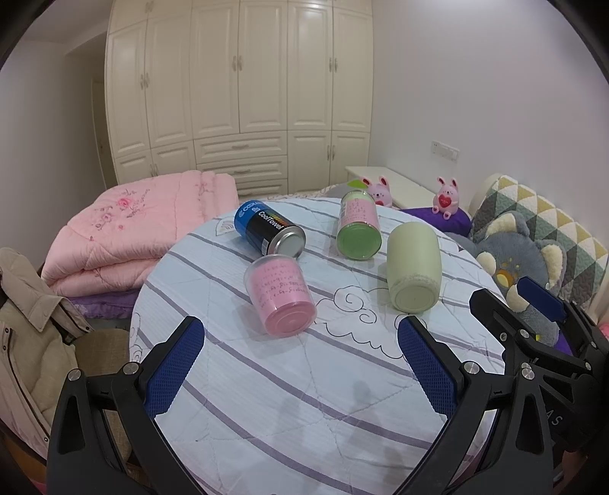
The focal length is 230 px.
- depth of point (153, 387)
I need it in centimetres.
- 5.9 centimetres
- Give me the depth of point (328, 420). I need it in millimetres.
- 157 millimetres
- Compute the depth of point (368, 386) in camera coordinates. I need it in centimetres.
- 18.4 centimetres
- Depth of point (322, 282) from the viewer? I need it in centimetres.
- 30.6 centimetres
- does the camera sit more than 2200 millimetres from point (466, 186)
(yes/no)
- no
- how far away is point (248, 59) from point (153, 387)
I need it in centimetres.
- 209.7 centimetres
